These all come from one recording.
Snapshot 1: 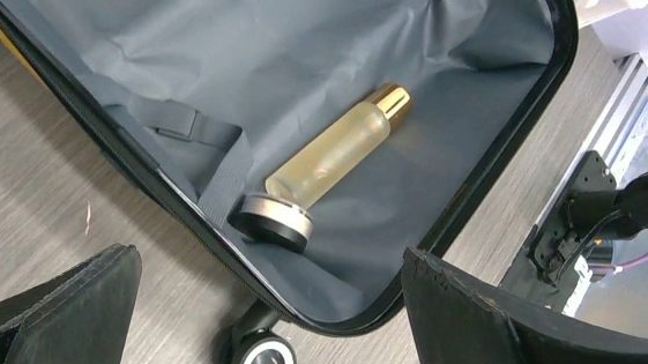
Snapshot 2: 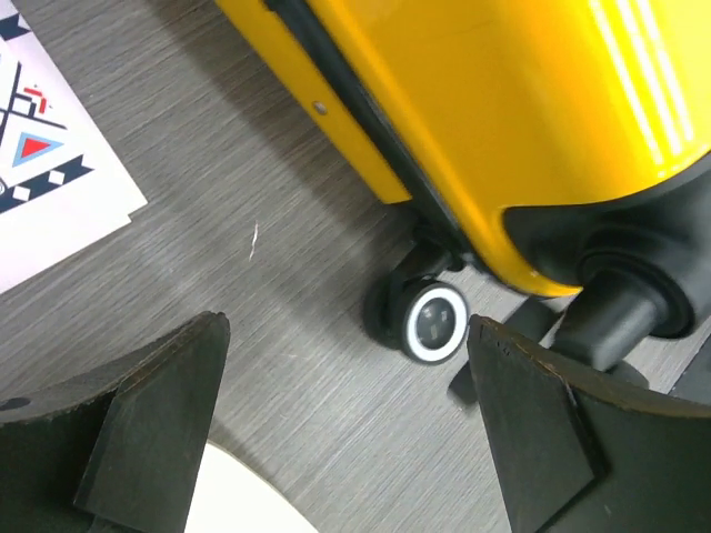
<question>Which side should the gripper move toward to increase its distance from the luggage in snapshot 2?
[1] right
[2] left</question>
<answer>2</answer>
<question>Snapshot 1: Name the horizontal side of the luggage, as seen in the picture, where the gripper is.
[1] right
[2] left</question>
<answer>1</answer>
